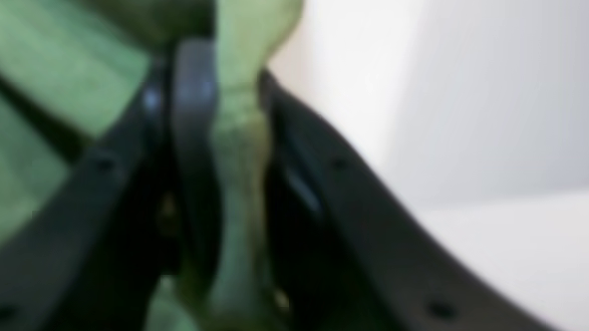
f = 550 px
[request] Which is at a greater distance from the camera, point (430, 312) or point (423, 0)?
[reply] point (423, 0)
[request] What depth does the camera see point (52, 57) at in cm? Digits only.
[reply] 14.6
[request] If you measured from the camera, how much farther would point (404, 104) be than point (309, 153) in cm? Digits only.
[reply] 12.6
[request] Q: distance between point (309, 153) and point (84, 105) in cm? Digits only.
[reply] 8.2
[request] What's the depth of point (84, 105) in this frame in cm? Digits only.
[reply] 14.4
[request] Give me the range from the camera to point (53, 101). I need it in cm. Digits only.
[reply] 14.3
